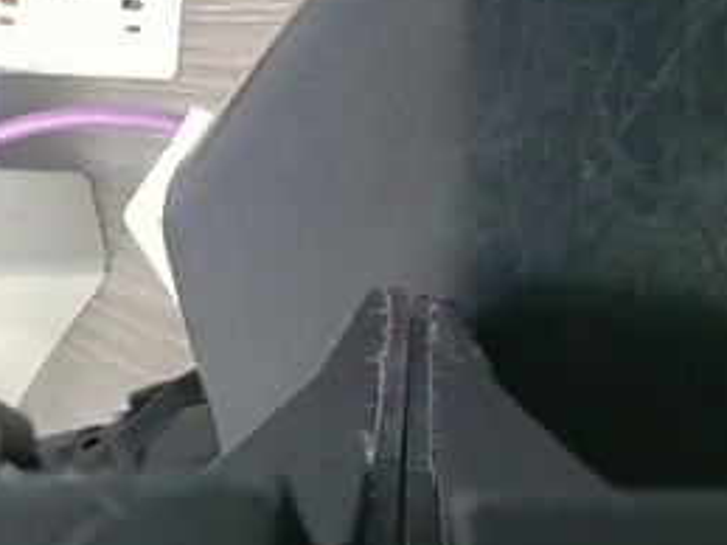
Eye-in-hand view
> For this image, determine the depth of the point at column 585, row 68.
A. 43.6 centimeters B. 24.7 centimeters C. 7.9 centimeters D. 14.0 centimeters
D. 14.0 centimeters
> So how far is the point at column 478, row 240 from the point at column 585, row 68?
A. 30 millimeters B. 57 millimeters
A. 30 millimeters
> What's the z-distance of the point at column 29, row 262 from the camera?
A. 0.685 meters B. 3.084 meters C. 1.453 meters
A. 0.685 meters
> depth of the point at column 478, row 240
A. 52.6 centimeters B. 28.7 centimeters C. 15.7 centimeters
C. 15.7 centimeters
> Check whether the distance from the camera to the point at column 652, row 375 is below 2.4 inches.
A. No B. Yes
A. No
